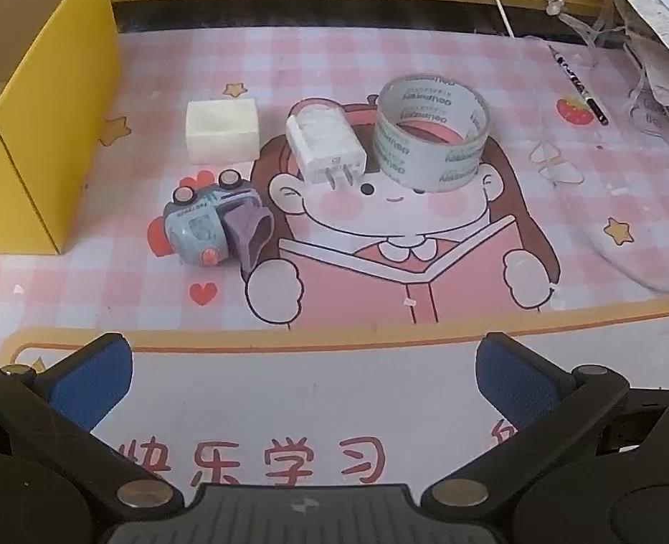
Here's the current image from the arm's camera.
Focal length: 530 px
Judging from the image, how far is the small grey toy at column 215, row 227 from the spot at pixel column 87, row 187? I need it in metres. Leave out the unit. 0.130
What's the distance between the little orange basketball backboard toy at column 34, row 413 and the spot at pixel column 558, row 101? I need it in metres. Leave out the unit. not found
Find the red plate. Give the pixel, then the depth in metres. not visible
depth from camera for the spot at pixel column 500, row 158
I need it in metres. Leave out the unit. 0.398
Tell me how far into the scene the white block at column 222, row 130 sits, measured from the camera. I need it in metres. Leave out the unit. 0.357
